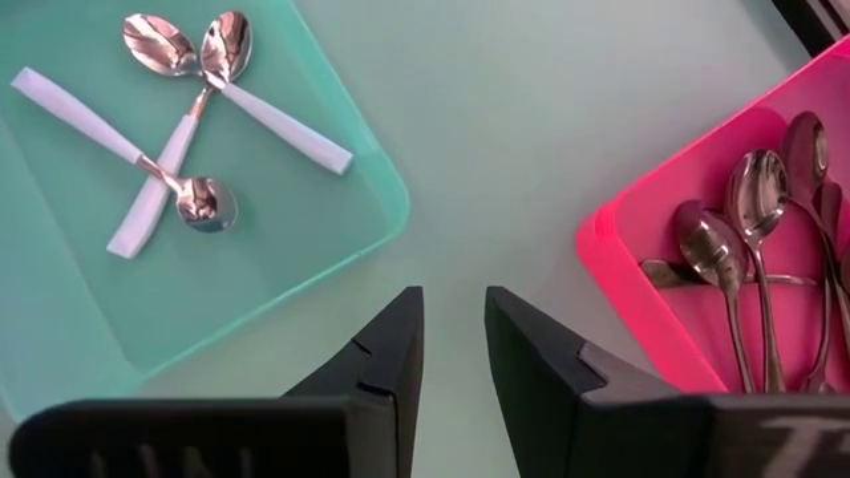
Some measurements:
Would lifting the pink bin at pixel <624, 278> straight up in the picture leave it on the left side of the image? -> no
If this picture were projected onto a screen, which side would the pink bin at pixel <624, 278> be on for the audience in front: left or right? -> right
